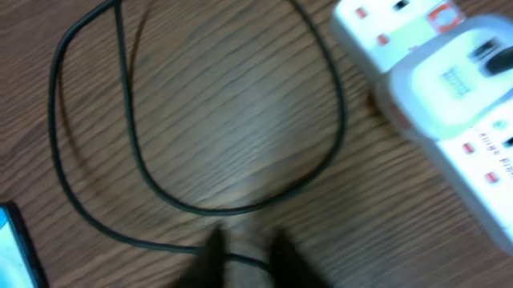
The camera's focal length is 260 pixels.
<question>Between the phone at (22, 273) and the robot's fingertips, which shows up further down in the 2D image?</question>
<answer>the phone at (22, 273)</answer>
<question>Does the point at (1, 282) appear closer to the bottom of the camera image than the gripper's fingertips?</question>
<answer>yes</answer>
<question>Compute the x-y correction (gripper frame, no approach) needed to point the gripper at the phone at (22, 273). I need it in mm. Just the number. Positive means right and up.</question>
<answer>[-181, -105]</answer>
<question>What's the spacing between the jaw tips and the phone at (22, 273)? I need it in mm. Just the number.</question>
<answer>219</answer>
